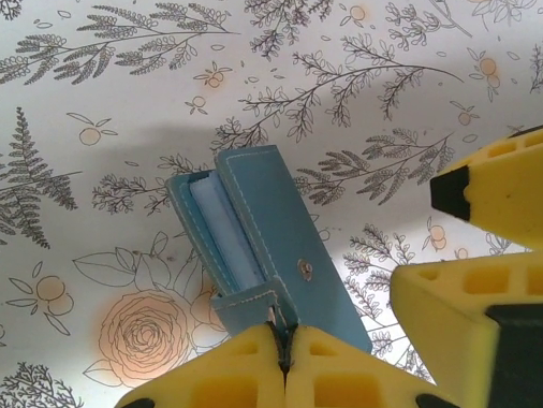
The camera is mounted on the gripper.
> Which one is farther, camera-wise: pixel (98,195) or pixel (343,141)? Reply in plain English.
Comparing how far pixel (98,195) and pixel (343,141) are from the camera, the farther is pixel (343,141).
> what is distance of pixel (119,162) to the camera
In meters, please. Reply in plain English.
The camera is separated from pixel (119,162) by 0.187 meters.
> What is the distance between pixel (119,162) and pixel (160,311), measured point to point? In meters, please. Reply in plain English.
Between pixel (119,162) and pixel (160,311), the distance is 0.069 meters.
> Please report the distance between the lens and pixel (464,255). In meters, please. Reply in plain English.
The distance between the lens and pixel (464,255) is 0.235 meters.
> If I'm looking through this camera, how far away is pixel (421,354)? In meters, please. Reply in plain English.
Looking through the camera, pixel (421,354) is about 0.112 meters away.
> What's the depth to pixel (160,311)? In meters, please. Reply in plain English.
As far as I can tell, pixel (160,311) is 0.185 meters from the camera.
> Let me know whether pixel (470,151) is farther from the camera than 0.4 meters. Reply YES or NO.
NO.
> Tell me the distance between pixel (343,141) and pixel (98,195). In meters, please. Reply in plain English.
The vector from pixel (343,141) to pixel (98,195) has a length of 0.125 meters.
